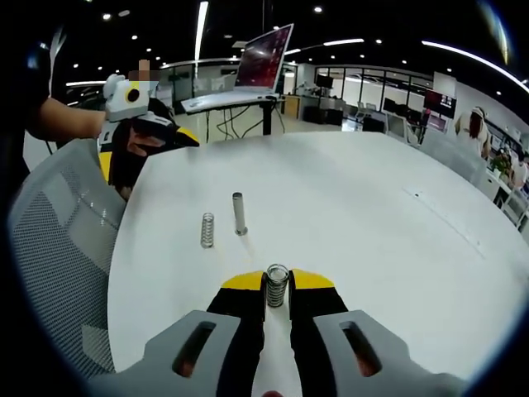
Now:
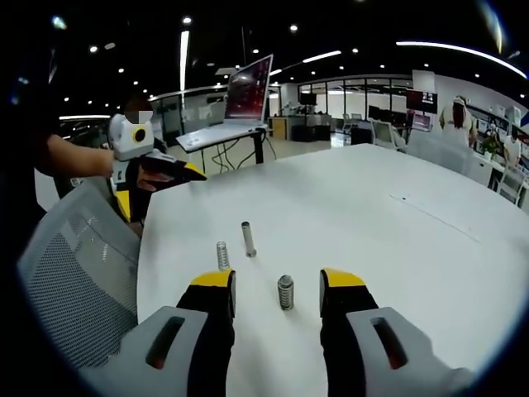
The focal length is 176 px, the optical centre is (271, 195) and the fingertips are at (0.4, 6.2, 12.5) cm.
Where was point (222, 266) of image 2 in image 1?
[205, 242]
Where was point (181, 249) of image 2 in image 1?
[164, 217]
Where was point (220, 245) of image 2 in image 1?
[207, 217]
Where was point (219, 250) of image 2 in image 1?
[205, 222]
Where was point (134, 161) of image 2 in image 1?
[124, 123]
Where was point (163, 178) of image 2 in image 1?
[154, 142]
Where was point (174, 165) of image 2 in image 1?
[167, 128]
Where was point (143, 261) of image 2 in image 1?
[124, 226]
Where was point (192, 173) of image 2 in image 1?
[185, 138]
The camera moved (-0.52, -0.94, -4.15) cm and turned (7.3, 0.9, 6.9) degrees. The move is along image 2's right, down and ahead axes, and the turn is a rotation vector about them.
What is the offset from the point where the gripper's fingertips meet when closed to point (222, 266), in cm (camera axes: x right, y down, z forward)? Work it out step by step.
Match in image 1: (205, 242)
Lens distortion: small
With the camera's turn undone = (205, 242) rotated by (-7.3, -0.9, -6.9) degrees = (206, 276)
Disparity in x = 206 - 222 = -16 px
Pixels from centre = 206 - 271 = -65 px
Depth = (focal length × move right - pixels from centre × move ahead) / disparity = (176 × (-0.52) - (-65) × (-4.15)) / (-16) = (-91.52 - 269.75) / (-16) = -361.27 / (-16) = 22.6 cm
Right of the camera ≈ -6.9 cm
Down from the camera ≈ 9.9 cm
From the fingertips = (right, down, depth) - fingertips = (-6.9, 9.9, 22.6) - (0.4, 6.2, 12.5) = (-7.3, 3.7, 10.1) cm
Is that point where the fingertips would close? no
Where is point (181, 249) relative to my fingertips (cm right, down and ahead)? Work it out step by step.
Match in image 1: (164, 217)
Lens distortion: too large to triangulate
Estimated depth ≈ 27.0 cm
Right of the camera ≈ -15.8 cm
Down from the camera ≈ 9.4 cm
From the fingertips = (right, down, depth) - fingertips = (-15.8, 9.4, 27.0) - (0.4, 6.2, 12.5) = (-16.2, 3.2, 14.5) cm
Is that point where the fingertips would close? no
